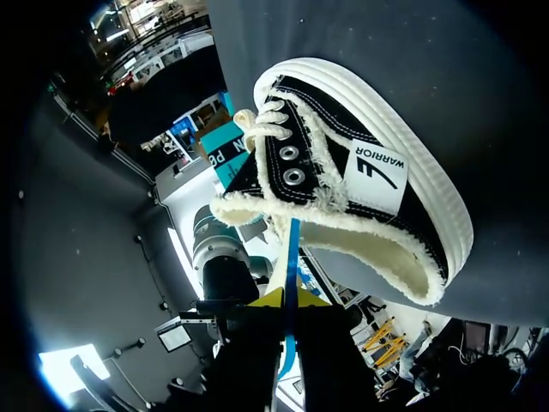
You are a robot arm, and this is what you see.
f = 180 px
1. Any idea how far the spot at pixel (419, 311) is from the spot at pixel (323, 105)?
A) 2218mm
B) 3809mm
A
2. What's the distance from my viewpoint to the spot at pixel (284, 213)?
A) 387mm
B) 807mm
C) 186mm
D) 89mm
D
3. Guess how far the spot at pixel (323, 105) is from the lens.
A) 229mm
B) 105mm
B
